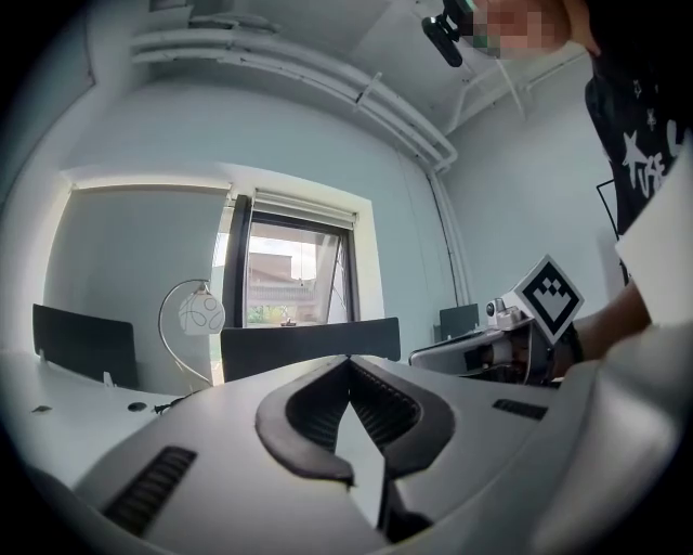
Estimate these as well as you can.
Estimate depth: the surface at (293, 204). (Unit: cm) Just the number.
92
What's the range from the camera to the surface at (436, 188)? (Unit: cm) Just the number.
164
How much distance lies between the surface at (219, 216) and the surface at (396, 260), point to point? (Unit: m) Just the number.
1.04
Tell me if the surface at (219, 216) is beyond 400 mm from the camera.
yep
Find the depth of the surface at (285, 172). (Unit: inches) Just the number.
29
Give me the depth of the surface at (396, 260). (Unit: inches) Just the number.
40
